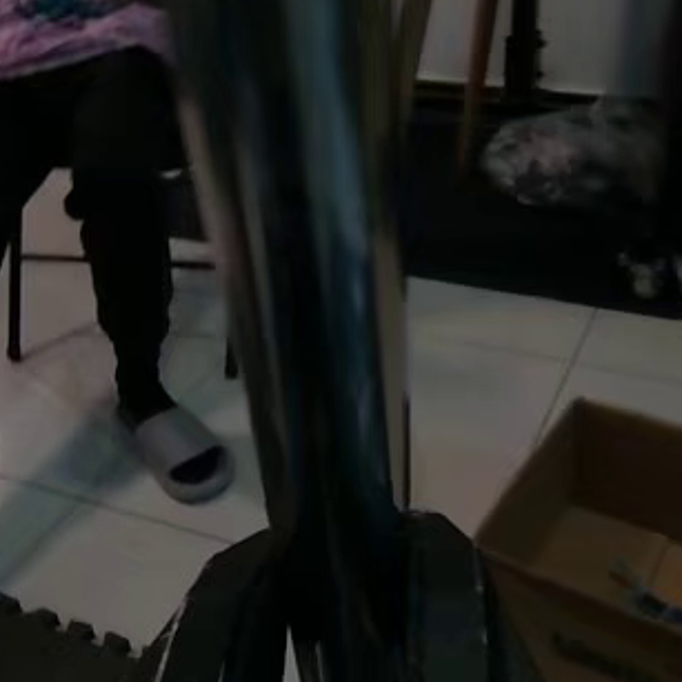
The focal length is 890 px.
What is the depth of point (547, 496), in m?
0.998
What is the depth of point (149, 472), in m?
1.178
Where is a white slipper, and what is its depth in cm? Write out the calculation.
Location: (174, 434)
Endpoints: (149, 472), (206, 429)
Size in the image = sqrt((206 - 149)^2 + (472 - 429)^2) = 71 px
Physical size ≈ 9.1 cm
Depth = focal length * physical size / size in the image = 890 * 9.1 / 71 = 114.1 cm
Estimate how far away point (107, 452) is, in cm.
121.6
